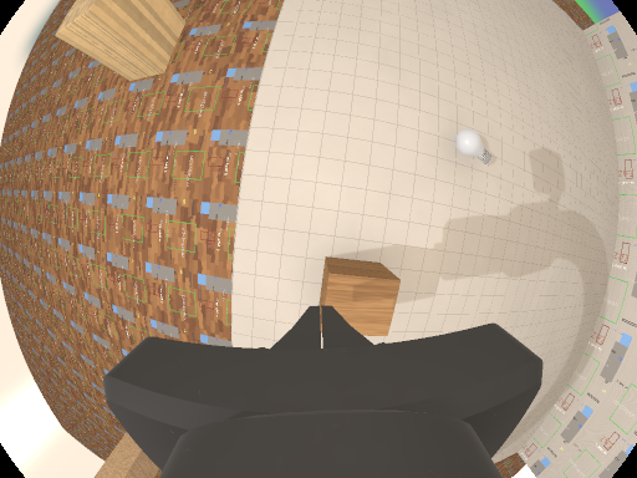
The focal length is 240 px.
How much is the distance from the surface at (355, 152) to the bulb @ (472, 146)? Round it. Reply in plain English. Best guess: 10 cm.
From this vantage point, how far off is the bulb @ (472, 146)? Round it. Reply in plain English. Close to 16 cm.
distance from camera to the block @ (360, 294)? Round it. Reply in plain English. Estimated at 14 cm.
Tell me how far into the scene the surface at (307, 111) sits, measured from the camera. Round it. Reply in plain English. It's 18 cm away.
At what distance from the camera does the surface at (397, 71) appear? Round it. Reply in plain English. Approximately 17 cm.
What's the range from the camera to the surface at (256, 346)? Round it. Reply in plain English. 20 cm, roughly.
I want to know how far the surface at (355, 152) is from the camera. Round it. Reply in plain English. Close to 18 cm.
